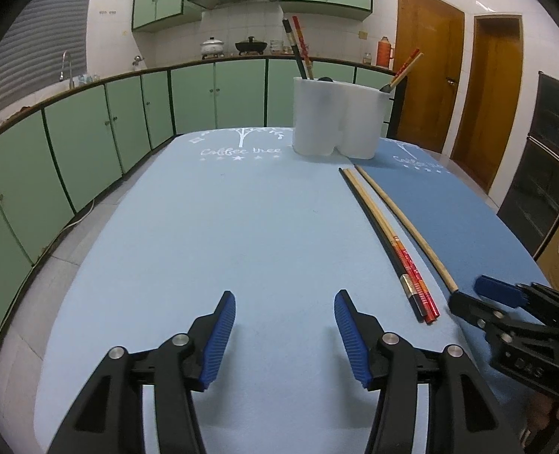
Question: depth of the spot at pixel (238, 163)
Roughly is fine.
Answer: 32 cm or so.

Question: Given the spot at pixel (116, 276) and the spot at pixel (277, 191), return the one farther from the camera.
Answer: The spot at pixel (277, 191), it's more distant.

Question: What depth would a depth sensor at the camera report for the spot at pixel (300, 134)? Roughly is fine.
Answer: Somewhere near 34 cm.

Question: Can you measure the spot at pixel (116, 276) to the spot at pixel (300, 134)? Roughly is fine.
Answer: That's roughly 31 cm.

